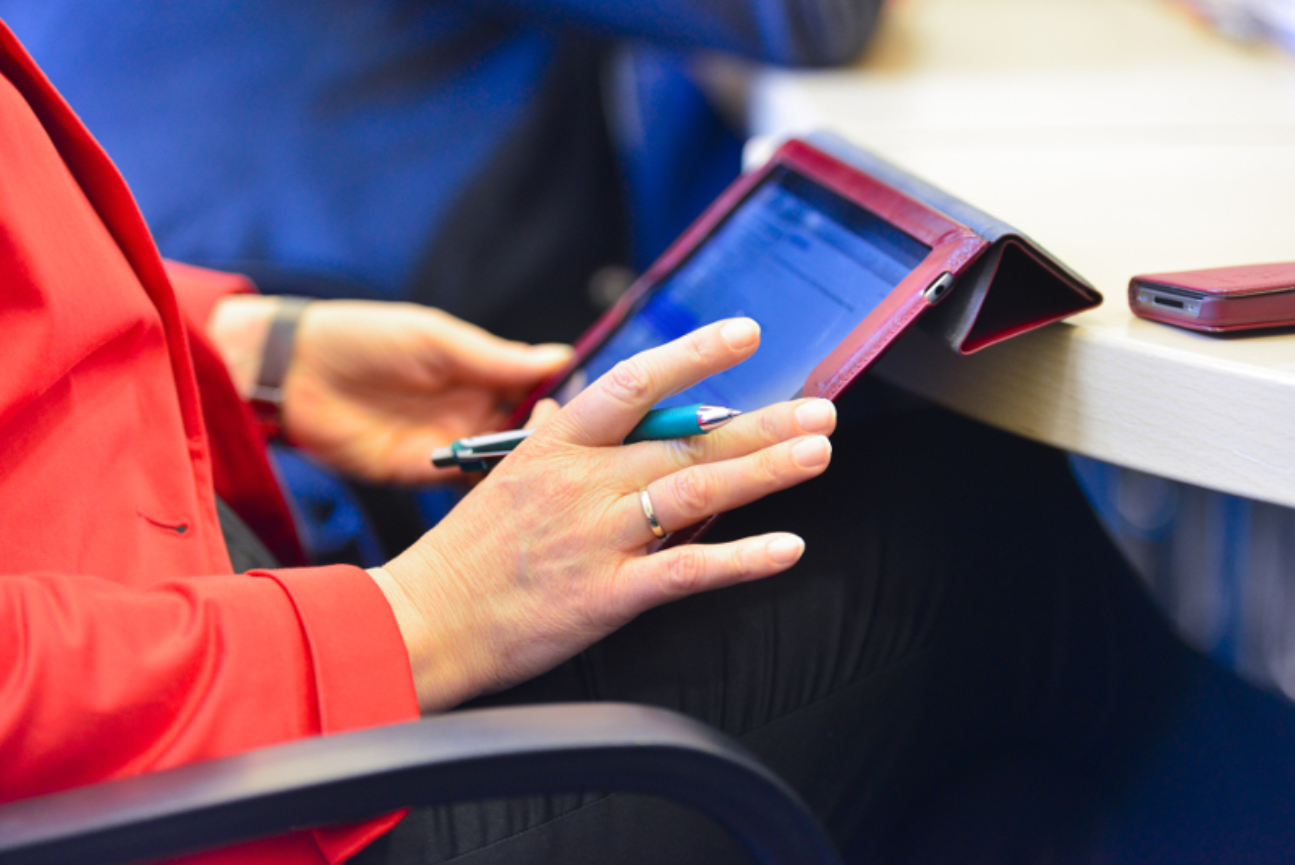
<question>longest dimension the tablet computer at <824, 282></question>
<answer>235 millimetres.</answer>
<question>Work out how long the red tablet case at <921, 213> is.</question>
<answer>224 millimetres.</answer>
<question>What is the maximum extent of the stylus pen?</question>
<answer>127 millimetres.</answer>
